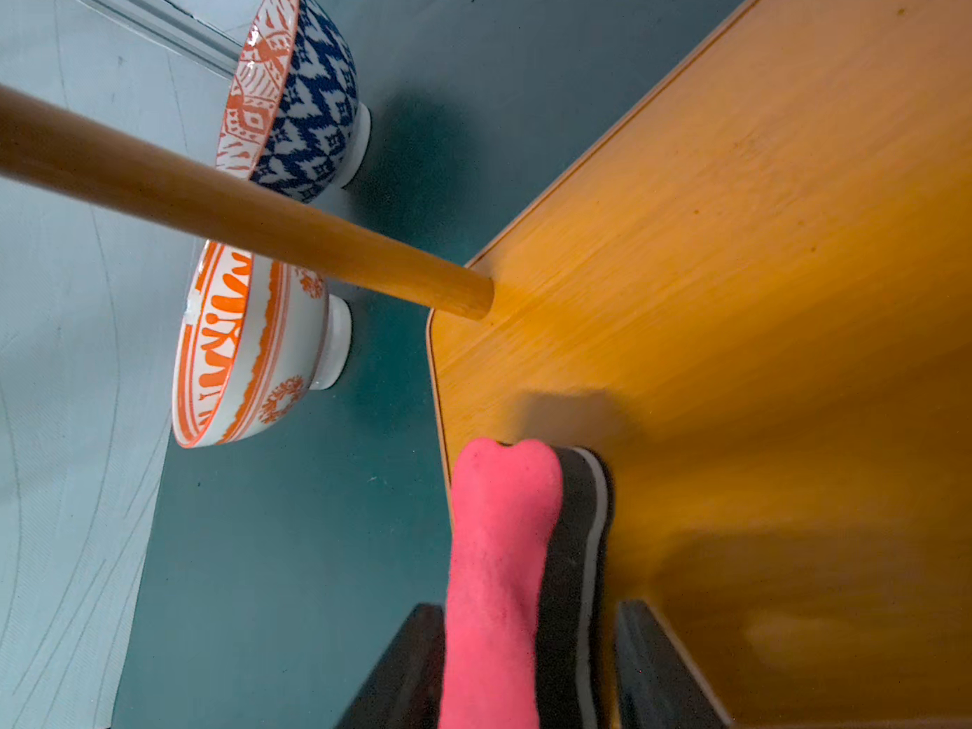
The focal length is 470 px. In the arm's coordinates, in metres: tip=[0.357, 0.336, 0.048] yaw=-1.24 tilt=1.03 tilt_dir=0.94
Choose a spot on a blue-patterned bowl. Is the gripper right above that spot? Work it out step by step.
Blue-patterned bowl: pixel (298, 119)
Where the gripper would land: (543, 641)
Gap right in the image ≈ -0.124 m
Gap up in the image ≈ 0.192 m
Image right, in the arm's axes = (cos(yaw), sin(yaw)) = (cos(-1.24), sin(-1.24)) = (0.325, -0.946)
Image up, in the arm's axes = (-sin(yaw), cos(yaw)) = (0.946, 0.325)
Move = gap right * image right + gap up * image up = -0.124 * (0.325, -0.946) + 0.192 * (0.946, 0.325) = (0.141, 0.180) m
New position = tip + move = (0.357, 0.336) + (0.141, 0.180) = (0.498, 0.516) m
Length of the move = sqrt(0.141^2 + 0.180^2) = 0.229 m
Lined up (within 0.02 m)? 0.229 >= 0.02, so no
